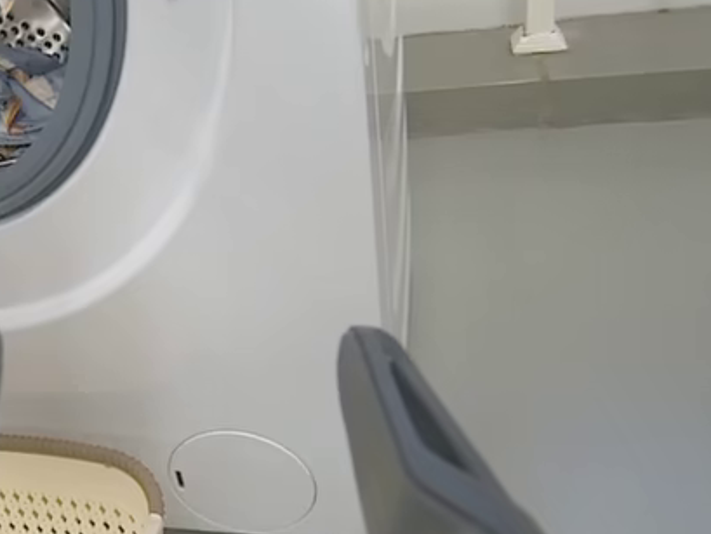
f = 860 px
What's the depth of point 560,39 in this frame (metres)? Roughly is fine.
About 1.15 m.
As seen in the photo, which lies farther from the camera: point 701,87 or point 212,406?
Point 701,87.
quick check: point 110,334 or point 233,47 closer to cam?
Point 233,47.
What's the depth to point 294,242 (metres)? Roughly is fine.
About 0.49 m.
